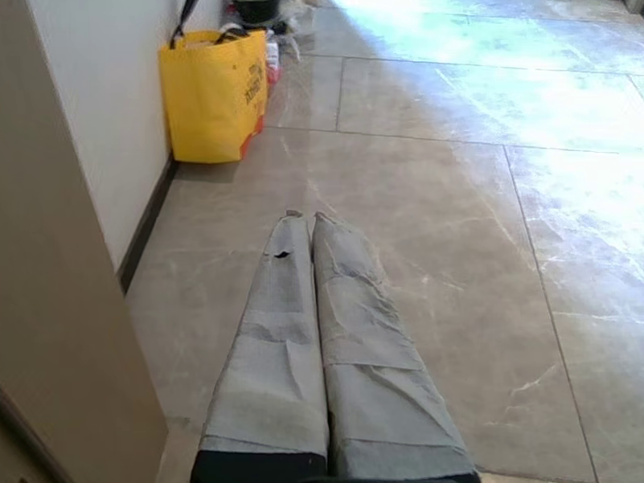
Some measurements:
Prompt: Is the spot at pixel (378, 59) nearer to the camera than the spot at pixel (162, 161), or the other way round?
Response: The spot at pixel (162, 161) is nearer.

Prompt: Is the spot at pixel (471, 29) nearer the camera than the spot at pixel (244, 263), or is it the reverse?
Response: The spot at pixel (244, 263) is closer.

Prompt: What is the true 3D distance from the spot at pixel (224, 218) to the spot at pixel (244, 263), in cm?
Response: Straight line: 13.4 centimeters.

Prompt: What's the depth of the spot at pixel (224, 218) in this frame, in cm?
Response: It's 109.4 centimeters away.

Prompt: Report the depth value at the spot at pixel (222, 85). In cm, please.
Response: 106.6 centimeters from the camera.

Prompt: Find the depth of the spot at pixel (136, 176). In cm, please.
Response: About 96.5 centimeters.

